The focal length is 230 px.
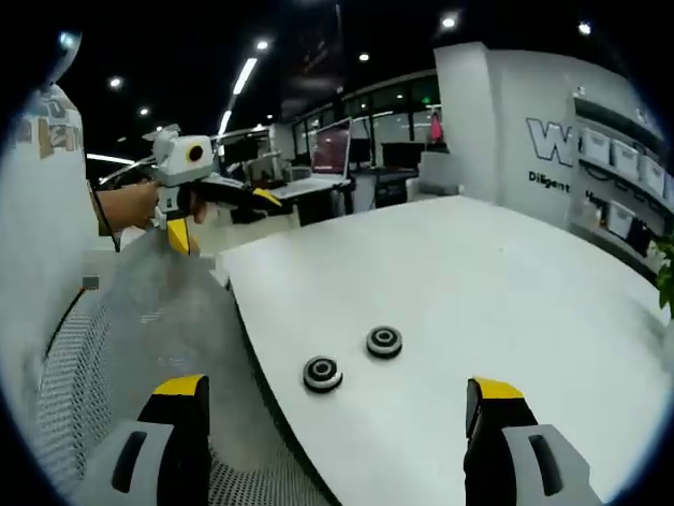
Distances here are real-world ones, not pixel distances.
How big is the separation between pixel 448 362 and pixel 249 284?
1.152 ft

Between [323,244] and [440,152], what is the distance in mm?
2015

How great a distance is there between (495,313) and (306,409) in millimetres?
284

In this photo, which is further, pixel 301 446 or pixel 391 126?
pixel 391 126

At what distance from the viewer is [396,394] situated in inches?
7.38

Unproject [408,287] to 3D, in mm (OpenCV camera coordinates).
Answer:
(115, 55, 349)

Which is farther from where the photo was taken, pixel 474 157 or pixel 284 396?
pixel 474 157

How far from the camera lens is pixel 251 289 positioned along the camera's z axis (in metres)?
0.38

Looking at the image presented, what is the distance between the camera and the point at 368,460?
129 millimetres

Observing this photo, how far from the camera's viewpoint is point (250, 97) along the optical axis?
3042mm

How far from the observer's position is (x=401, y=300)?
32.2 cm

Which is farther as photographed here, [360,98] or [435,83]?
[360,98]

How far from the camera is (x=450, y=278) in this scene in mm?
359

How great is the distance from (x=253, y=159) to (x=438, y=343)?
3.59m

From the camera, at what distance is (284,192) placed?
729 millimetres

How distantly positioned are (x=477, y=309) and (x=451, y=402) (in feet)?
0.52

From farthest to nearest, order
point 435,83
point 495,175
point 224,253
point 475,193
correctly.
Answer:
point 435,83 → point 475,193 → point 495,175 → point 224,253

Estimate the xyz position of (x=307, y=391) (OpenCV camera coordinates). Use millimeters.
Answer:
(-31, 142, 201)

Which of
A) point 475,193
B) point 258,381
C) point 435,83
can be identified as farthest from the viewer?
point 435,83

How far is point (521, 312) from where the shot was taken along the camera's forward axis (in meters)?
0.25

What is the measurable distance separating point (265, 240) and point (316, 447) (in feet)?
1.70

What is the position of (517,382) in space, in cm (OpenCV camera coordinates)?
(20.2, 14.1, 16.0)

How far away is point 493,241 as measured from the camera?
18.82 inches
